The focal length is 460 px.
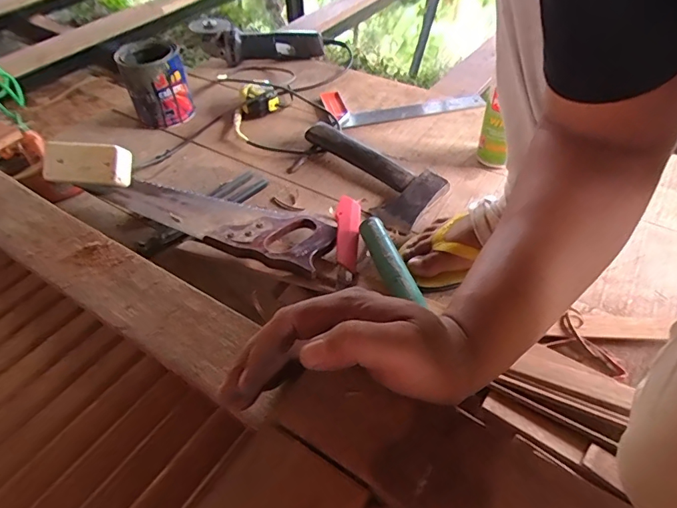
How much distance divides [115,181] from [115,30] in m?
0.941

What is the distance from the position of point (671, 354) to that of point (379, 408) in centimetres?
25.5

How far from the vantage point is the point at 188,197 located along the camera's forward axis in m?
0.671

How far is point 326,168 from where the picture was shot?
0.762 metres

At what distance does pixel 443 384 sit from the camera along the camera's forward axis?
0.245 meters

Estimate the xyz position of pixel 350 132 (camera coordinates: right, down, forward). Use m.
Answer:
(0.021, -0.218, 0.821)

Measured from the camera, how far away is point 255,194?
723mm

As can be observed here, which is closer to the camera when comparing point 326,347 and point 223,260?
point 326,347

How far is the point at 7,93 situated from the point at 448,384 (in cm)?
121.0

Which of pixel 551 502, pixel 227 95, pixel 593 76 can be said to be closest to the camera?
pixel 551 502

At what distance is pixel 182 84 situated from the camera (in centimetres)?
85.3

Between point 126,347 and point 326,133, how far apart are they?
54.5cm

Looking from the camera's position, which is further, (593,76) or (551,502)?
(593,76)

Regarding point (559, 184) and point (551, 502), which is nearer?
point (551, 502)

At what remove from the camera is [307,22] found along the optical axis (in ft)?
3.957

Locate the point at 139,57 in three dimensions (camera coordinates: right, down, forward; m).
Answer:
(-0.363, -0.359, 0.840)

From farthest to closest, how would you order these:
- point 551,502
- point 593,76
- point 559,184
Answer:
point 559,184, point 593,76, point 551,502

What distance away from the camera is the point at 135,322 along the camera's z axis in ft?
1.160

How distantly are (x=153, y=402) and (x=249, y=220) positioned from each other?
34.7cm

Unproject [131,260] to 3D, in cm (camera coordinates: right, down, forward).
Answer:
(-18.1, 0.6, 40.0)

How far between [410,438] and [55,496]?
21.8cm

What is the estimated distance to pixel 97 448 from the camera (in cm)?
29.7

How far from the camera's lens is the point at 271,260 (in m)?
0.580
